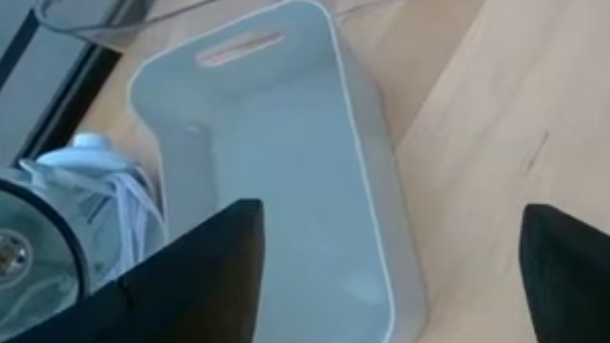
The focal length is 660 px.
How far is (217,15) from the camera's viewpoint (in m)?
0.486

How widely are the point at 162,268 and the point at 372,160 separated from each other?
26.6 cm

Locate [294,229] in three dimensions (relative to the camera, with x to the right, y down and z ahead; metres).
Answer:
(-0.006, 0.036, 0.421)

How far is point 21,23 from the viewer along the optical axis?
6.236ft

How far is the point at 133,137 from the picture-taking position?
49.6 centimetres

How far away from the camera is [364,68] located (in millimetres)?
397

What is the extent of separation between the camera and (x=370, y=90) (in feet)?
1.276

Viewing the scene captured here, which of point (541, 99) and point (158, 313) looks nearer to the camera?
point (158, 313)

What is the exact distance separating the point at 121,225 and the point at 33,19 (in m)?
1.662

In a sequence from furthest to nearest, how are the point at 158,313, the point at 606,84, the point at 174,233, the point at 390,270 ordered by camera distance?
the point at 174,233
the point at 606,84
the point at 390,270
the point at 158,313

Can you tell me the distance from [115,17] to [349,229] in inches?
10.04

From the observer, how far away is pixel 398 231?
35.4 centimetres

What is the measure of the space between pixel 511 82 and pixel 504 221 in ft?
0.266

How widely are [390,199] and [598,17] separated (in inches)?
6.25

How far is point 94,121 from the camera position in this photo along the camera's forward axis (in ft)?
1.695

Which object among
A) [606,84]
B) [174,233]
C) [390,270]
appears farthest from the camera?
[174,233]

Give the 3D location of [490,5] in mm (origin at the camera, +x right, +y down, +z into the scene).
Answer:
(114, -102, 395)

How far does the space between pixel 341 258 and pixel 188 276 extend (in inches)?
13.00

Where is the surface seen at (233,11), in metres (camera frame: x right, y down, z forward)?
(-0.052, -0.118, 0.480)

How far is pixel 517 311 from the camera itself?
355 millimetres

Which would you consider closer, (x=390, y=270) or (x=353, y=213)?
(x=390, y=270)

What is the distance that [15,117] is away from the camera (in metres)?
1.822

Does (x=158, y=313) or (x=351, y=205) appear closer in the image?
(x=158, y=313)
